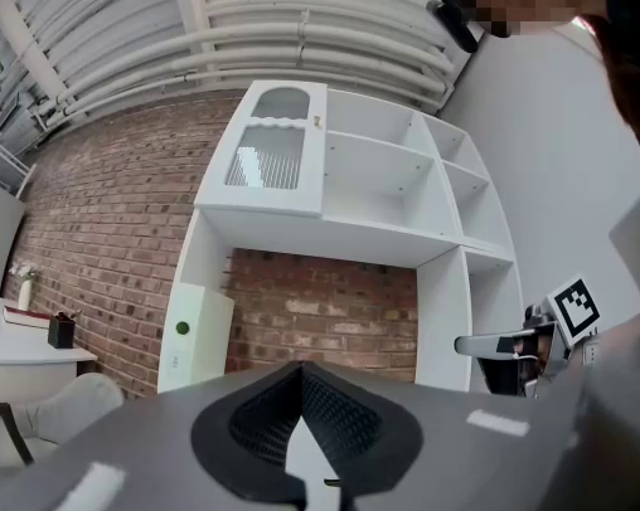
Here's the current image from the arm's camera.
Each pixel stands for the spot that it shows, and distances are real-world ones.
How far is it from point x=148, y=288 over to point x=276, y=443? Answer: 83.7 cm
Tell me the distance from the viewpoint to point x=373, y=297. Answer: 71.6 cm
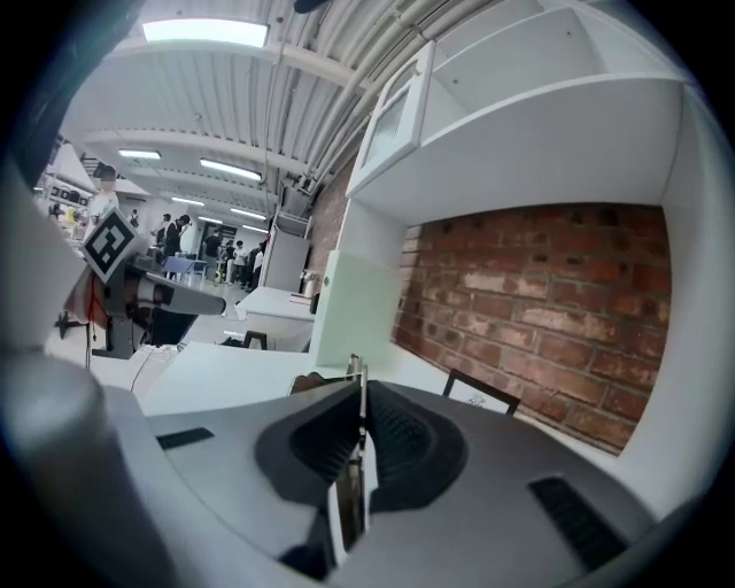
How far is it from point x=469, y=264 over to point x=312, y=342? Answer: 51.1 cm
Tell me the distance from the viewpoint to point x=469, y=264. Answer: 46.1 cm
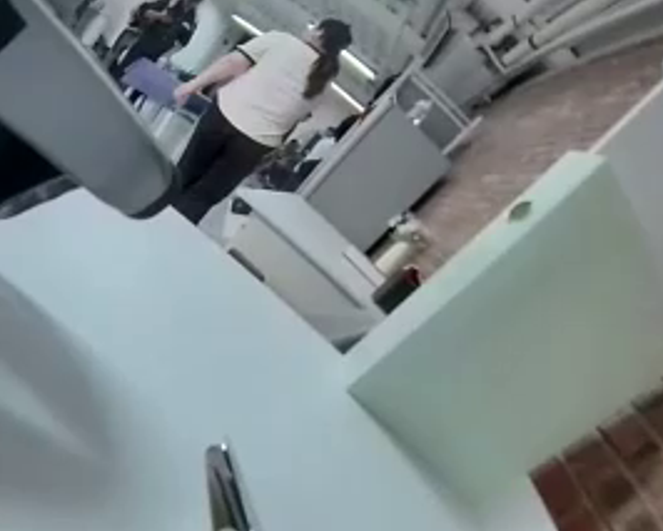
How far is it from point x=392, y=135 over to point x=549, y=138? Answer: 97.2 cm
Tell me the distance from the viewpoint to point x=549, y=138. Answer: 163.4 cm
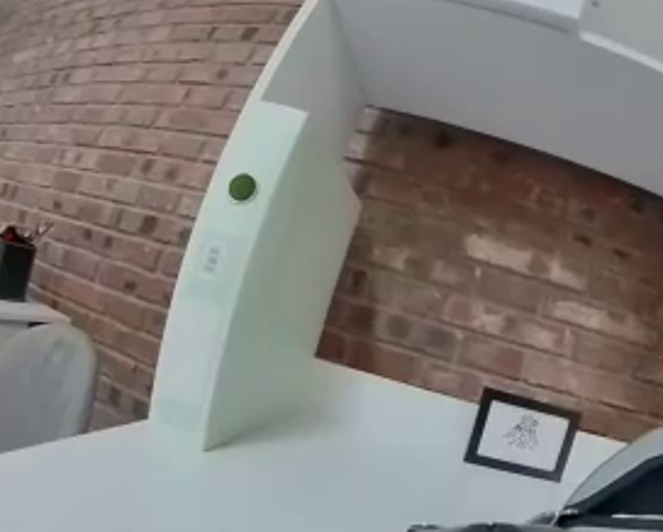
How far is it from point x=415, y=120 over to point x=371, y=472? Answer: 60.5 cm
Tell me the distance from the viewpoint to point x=427, y=460. Answer: 42.8 cm
